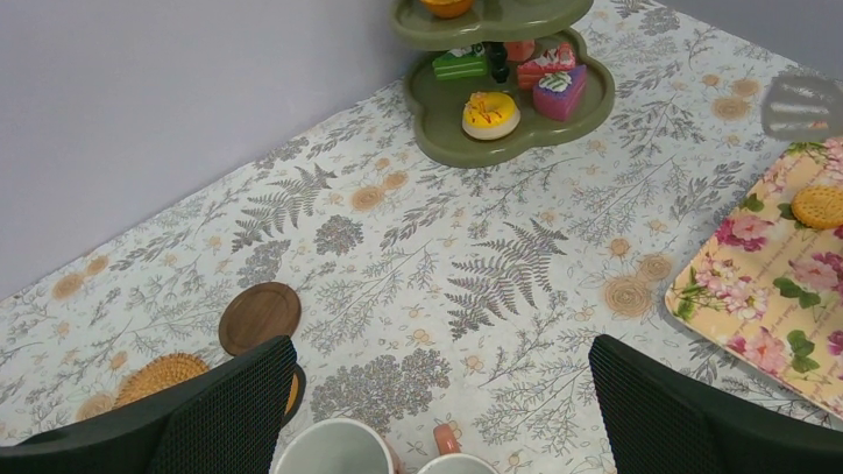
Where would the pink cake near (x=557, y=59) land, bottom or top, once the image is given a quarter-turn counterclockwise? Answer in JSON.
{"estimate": "top"}
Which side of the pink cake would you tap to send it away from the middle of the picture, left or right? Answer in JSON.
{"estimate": "left"}
